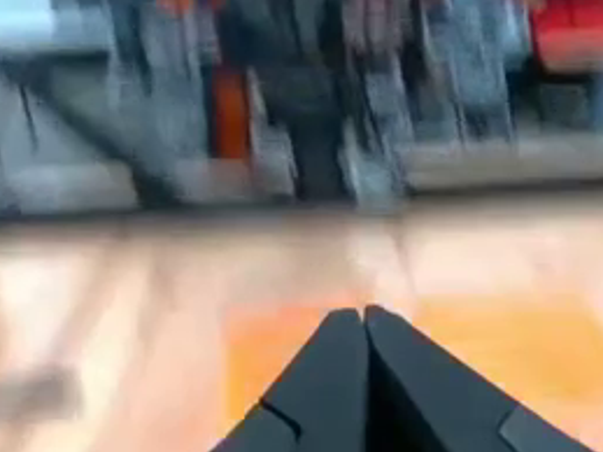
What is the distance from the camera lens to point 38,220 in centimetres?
73.7

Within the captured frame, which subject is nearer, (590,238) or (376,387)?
(376,387)

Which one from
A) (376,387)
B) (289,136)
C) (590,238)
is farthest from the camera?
(289,136)

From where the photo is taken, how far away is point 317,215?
72.6 centimetres

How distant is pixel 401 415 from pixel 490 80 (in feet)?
7.20

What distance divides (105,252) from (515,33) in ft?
5.72

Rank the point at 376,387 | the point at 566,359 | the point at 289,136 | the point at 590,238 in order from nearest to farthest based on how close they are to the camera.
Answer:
the point at 376,387, the point at 566,359, the point at 590,238, the point at 289,136

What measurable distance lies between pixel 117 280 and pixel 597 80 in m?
2.13

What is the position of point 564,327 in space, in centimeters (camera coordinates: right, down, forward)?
(17.2, 6.6, 49.5)

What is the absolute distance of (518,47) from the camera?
2.13 m

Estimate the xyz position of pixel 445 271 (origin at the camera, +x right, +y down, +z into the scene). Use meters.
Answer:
(0.113, 0.035, 0.593)

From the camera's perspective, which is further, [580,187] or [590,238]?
[580,187]

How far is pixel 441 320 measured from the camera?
0.51 meters

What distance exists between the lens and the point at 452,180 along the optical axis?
745 millimetres

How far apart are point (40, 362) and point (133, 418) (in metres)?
0.10

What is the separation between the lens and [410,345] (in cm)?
9.1

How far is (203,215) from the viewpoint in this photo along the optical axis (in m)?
0.73

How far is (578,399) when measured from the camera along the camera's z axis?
41.5 centimetres

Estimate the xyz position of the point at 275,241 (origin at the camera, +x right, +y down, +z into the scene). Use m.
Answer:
(-0.023, 0.013, 0.674)

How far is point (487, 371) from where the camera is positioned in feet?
1.47

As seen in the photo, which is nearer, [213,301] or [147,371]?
[147,371]

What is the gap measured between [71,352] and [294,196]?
11.63 inches

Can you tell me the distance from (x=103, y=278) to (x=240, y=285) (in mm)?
121
